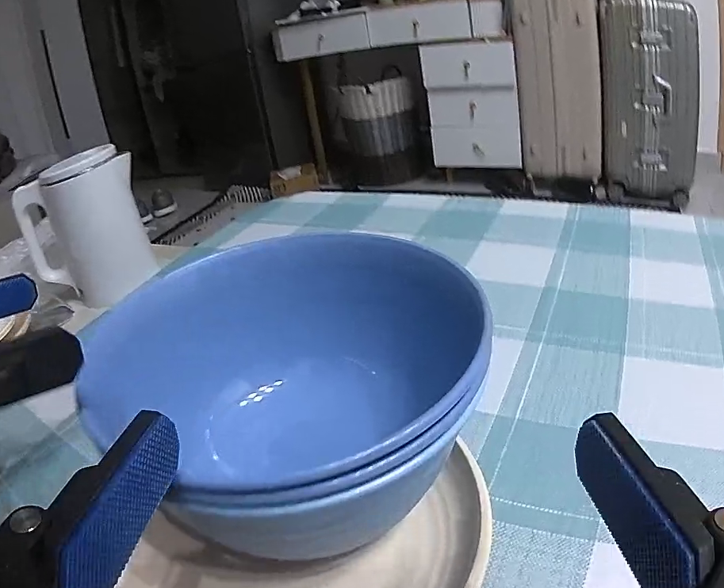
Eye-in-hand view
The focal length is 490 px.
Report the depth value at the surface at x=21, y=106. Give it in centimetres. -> That's 279.7 cm.
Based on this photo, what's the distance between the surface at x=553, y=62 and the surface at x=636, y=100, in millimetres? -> About 341 mm, straight-line.
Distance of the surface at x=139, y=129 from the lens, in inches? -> I'd say 109.0 in.
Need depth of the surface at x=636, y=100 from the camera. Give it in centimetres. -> About 147.0 cm.
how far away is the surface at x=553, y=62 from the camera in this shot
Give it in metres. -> It's roughly 1.560 m from the lens.
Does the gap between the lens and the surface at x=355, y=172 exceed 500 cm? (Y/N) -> N.
